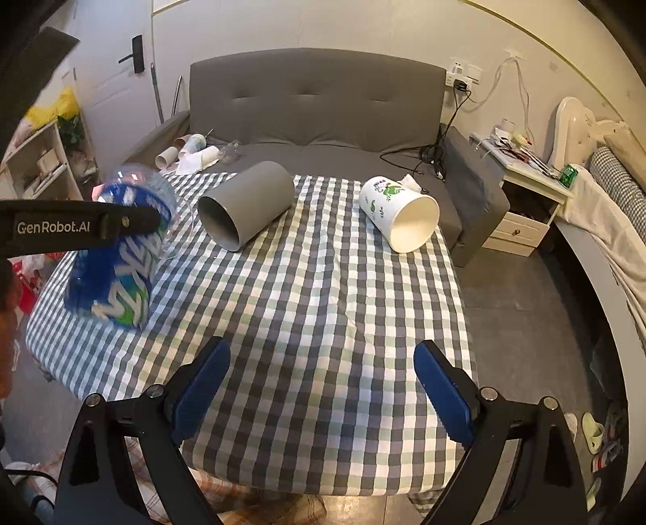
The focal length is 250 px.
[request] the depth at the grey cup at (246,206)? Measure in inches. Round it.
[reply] 9 inches
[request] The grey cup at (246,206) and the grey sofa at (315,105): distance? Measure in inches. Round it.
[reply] 35 inches
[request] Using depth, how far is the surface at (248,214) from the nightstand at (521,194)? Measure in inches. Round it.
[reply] 49 inches
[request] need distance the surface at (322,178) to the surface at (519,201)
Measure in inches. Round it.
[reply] 44 inches
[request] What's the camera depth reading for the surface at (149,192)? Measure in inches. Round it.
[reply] 5 inches
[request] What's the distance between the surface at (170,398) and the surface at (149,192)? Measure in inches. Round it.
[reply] 5 inches
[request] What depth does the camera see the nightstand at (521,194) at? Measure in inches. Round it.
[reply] 34 inches
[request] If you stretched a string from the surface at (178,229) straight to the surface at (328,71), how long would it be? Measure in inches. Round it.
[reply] 36 inches
